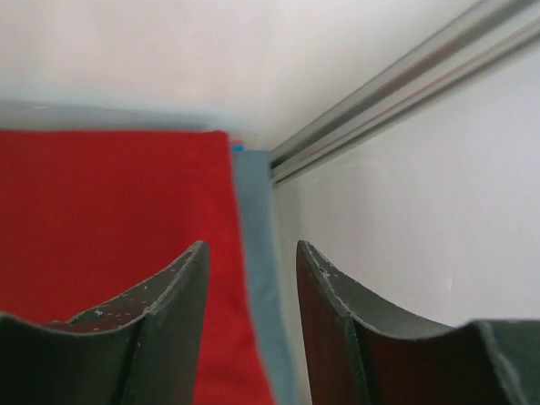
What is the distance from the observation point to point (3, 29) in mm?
172

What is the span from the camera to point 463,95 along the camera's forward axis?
9.60 inches

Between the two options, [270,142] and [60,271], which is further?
[270,142]

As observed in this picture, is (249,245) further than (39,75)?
Yes

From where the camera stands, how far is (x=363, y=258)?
1.089 feet

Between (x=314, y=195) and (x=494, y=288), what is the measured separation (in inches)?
7.91

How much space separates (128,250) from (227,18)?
159 mm

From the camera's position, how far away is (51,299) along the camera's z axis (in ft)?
0.689

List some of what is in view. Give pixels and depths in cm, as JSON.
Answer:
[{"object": "wall", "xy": [425, 207], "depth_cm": 27.4}, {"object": "red t-shirt", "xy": [88, 207], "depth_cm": 23.1}]

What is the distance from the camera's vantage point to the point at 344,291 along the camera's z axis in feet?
0.305

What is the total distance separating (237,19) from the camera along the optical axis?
0.188m

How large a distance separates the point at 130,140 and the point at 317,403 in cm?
22.2

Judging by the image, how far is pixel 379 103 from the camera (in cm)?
28.7

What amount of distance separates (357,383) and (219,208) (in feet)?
0.720

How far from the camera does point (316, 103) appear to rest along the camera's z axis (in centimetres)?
30.0

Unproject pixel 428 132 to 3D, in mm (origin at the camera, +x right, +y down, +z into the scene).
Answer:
(122, -54, 270)

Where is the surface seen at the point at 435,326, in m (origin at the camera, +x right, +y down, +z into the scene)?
(0.033, 0.025, 0.070)
